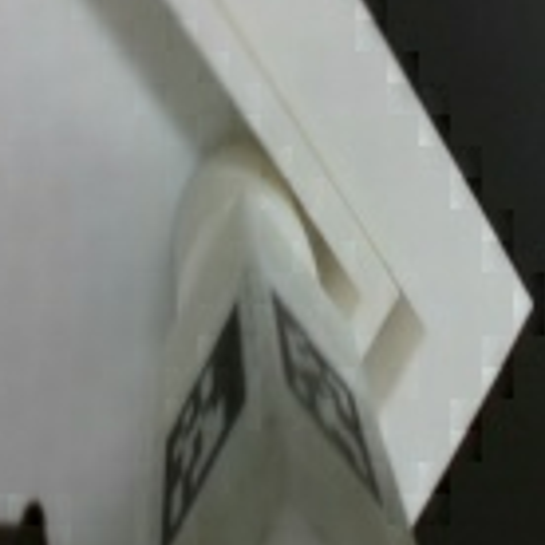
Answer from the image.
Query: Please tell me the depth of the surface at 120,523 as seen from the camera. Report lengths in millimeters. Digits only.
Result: 177
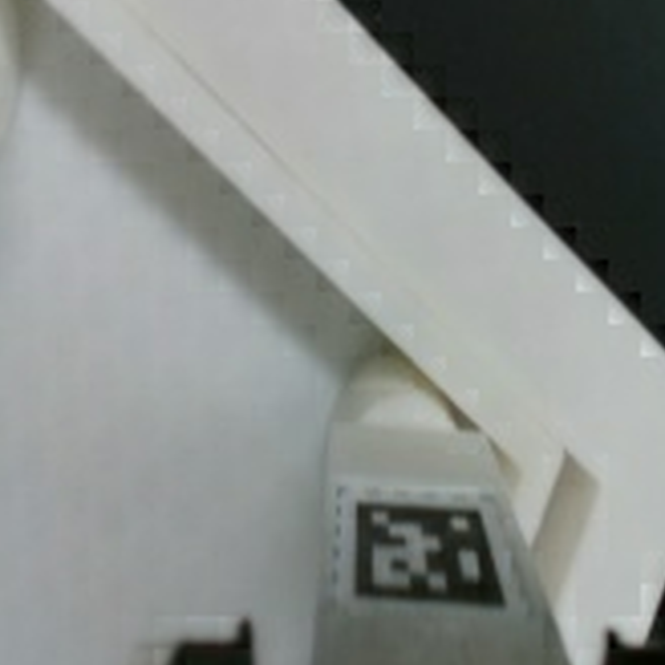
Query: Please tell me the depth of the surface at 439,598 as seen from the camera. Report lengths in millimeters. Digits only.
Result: 83
